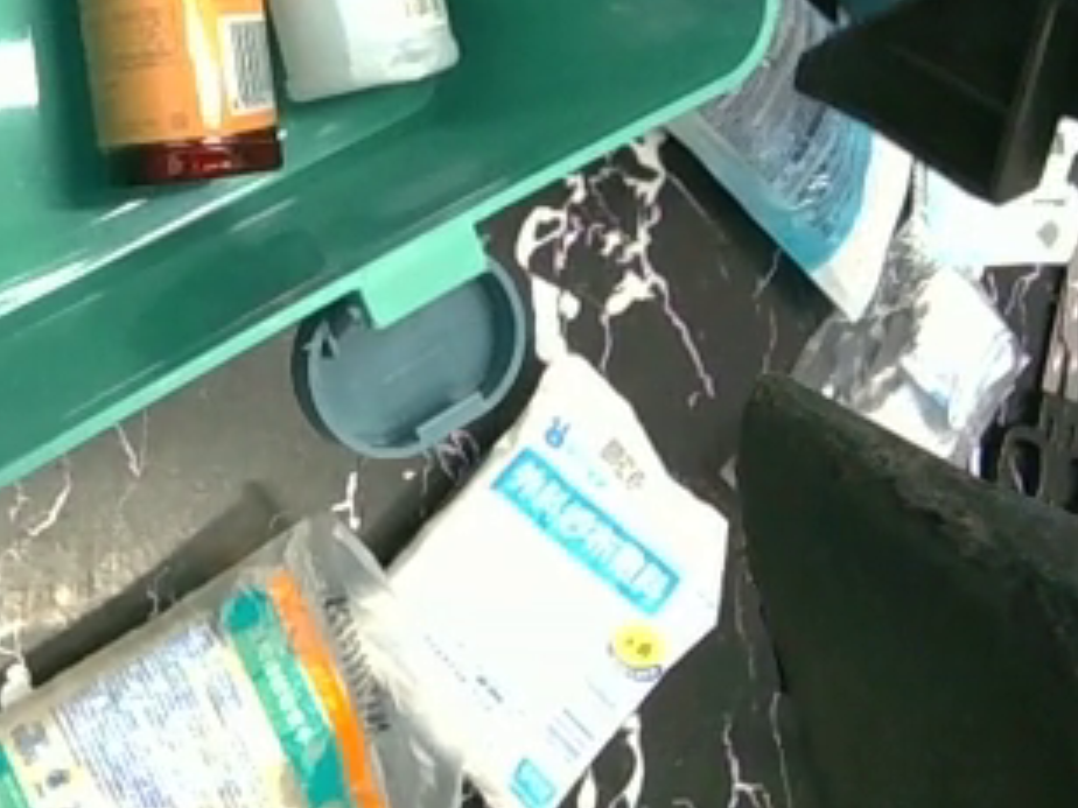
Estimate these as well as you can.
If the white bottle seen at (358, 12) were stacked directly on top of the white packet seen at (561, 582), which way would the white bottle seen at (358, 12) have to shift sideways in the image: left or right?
right
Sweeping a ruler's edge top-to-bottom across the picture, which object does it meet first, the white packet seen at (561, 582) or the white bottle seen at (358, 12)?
the white bottle
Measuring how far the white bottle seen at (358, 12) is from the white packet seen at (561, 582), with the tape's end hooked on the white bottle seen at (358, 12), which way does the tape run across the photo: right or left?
right
